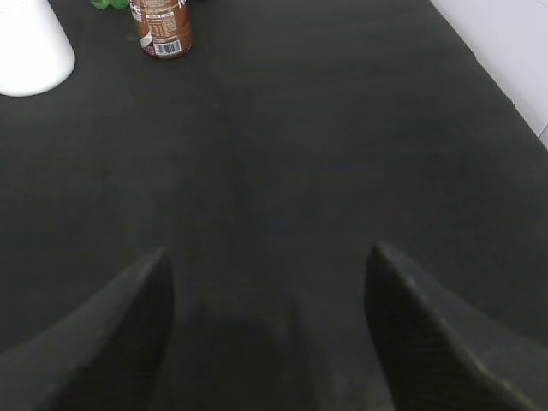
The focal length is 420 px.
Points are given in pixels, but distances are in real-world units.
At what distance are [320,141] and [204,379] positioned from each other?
0.208 metres

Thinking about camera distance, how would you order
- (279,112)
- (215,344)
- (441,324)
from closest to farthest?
(441,324), (215,344), (279,112)

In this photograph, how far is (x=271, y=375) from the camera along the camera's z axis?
25.6 cm

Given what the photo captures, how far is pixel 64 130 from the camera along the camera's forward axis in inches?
14.81

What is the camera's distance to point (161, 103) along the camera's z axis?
1.294ft

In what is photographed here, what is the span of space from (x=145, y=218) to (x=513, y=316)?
266 mm

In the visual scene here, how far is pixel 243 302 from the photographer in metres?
0.283

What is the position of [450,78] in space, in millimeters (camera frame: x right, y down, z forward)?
(169, -108, 408)

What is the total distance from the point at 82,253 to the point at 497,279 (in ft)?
0.961

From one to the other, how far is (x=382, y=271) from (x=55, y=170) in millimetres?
325

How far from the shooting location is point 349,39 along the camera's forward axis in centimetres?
44.5

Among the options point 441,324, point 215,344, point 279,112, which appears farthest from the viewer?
point 279,112

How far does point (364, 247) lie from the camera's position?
30.6 centimetres

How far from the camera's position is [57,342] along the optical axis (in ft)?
0.237

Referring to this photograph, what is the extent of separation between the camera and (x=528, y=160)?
1.147 ft

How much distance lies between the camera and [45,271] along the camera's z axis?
298 millimetres

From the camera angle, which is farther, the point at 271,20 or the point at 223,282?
the point at 271,20

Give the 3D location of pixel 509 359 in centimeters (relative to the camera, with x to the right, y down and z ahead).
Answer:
(3.7, 2.7, 6.6)

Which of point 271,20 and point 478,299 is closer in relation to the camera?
point 478,299

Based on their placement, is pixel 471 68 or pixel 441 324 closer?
pixel 441 324

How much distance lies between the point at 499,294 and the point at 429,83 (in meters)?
0.210

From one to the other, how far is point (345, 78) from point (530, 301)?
0.246 metres

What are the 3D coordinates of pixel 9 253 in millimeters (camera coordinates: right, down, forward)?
(-192, 46, 306)
